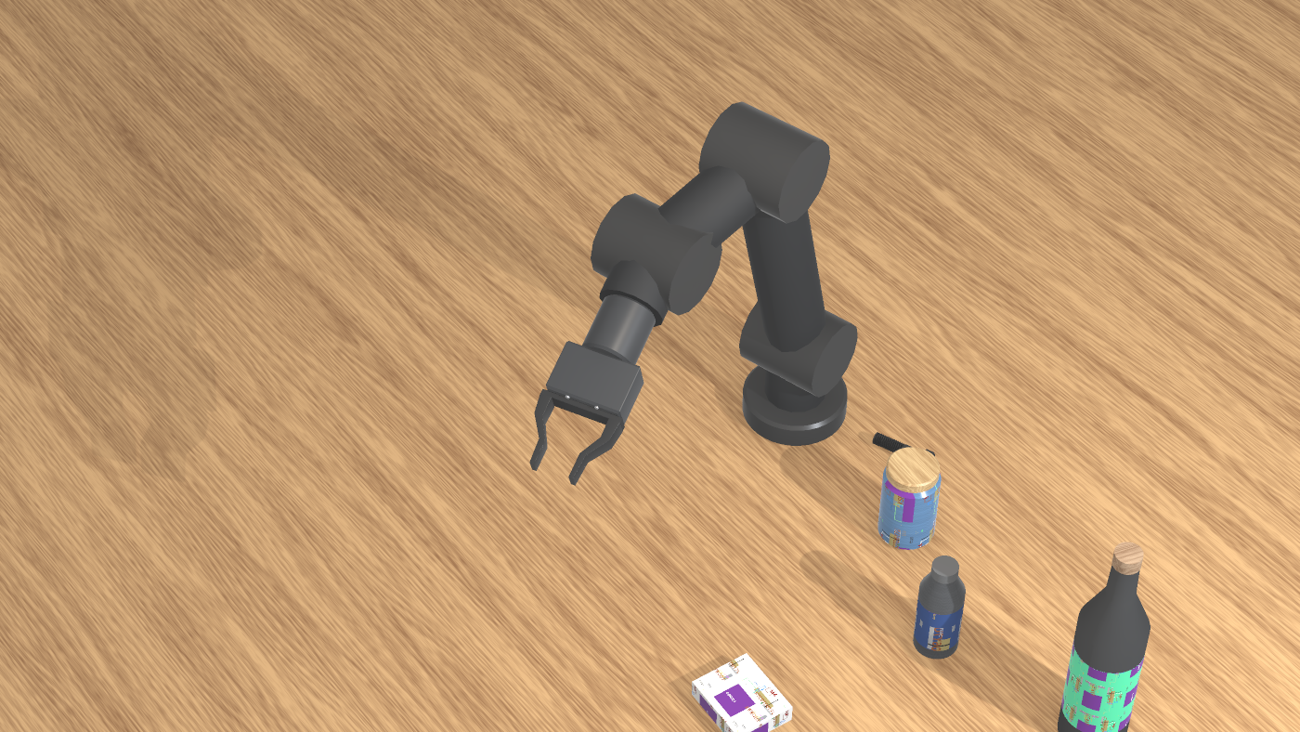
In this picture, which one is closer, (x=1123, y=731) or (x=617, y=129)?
(x=1123, y=731)

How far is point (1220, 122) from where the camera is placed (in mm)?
3593

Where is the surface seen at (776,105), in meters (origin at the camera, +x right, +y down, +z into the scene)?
(0.176, -0.363, 3.614)

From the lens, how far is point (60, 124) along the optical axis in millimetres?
3579

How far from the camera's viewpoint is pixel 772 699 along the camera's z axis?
2.866 meters

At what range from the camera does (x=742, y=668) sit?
2.895 metres

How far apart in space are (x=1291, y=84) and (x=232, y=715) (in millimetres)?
1752

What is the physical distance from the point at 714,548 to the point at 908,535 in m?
0.228

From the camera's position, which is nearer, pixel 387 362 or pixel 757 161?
pixel 757 161

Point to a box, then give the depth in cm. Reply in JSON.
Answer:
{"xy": [741, 698], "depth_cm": 286.7}

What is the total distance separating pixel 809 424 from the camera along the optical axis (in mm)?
3143

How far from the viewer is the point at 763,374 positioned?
3200 millimetres

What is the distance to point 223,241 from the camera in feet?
11.209

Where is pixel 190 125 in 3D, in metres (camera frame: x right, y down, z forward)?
(-0.633, -0.331, 3.579)

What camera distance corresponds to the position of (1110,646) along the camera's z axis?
2709mm

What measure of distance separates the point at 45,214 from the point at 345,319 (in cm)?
46.0

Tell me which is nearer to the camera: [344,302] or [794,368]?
[794,368]

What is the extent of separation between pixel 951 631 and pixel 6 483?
1.140 metres
